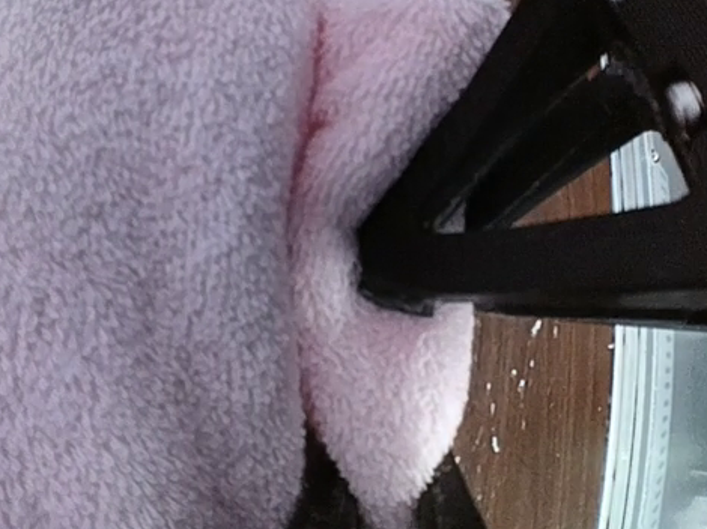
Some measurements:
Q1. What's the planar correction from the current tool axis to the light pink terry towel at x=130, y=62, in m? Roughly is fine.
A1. Move the gripper 0.04 meters left and 0.08 meters up.

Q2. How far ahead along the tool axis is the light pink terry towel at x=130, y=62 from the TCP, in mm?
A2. 8 millimeters more.

